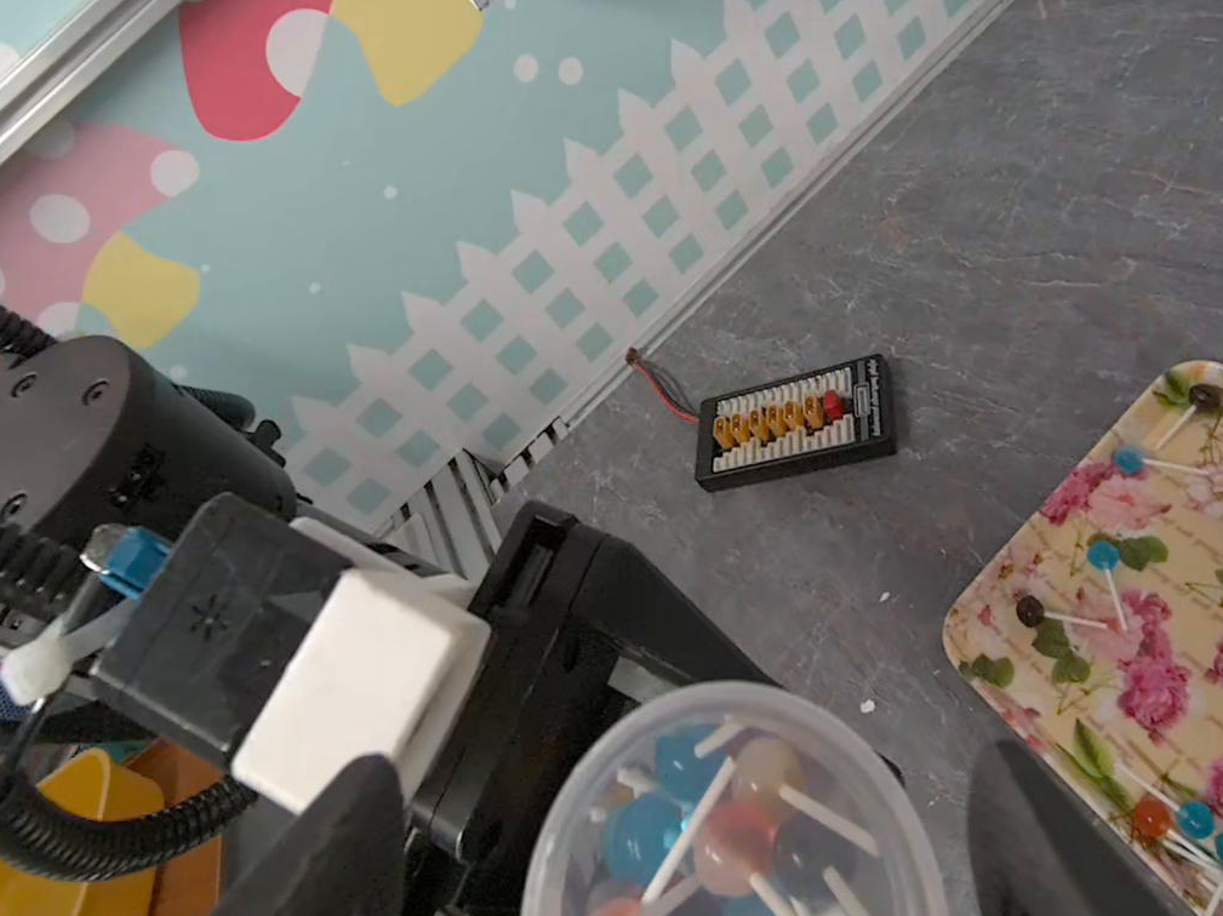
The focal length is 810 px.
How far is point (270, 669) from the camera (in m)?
0.130
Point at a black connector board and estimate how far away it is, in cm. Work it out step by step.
Location: (819, 419)
Edge pixels: (699, 445), (893, 402)
Apparent size = √((893 − 699)² + (445 − 402)²) = 199 px
Real size ≈ 14.3 cm
Distance from the camera = focal length × real size ÷ apparent size = 810 × 14.3 ÷ 199 = 58.2 cm
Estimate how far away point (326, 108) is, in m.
0.595
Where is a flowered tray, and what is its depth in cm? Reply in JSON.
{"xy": [1167, 706], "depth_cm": 38.2}
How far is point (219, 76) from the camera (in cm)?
55.5
